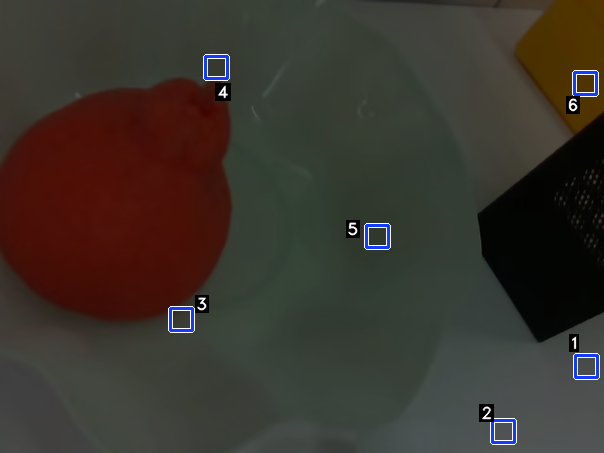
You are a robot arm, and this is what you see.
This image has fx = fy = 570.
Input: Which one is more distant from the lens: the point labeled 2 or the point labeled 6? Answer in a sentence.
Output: Of the point labeled 2 and the point labeled 6, the one with the larger depth is the point labeled 6.
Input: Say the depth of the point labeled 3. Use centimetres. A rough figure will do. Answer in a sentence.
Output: In this image, the depth of the point labeled 3 is roughly 22 cm.
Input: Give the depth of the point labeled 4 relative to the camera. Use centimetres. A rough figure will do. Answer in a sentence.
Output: The scene depth at the point labeled 4 is 28 cm.
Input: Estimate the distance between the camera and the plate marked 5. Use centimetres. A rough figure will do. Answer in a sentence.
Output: The plate marked 5 lies at roughly 27 cm from the camera.
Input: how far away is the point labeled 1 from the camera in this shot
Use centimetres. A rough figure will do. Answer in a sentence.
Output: The scene depth at the point labeled 1 is 29 cm.
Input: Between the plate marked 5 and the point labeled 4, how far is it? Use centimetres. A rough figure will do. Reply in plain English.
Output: Straight-line distance, the point labeled 4 to the plate marked 5: 11 cm.
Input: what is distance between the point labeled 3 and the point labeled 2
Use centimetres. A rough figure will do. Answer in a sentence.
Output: The segment joining the point labeled 3 and the point labeled 2 has a length of 15 cm.
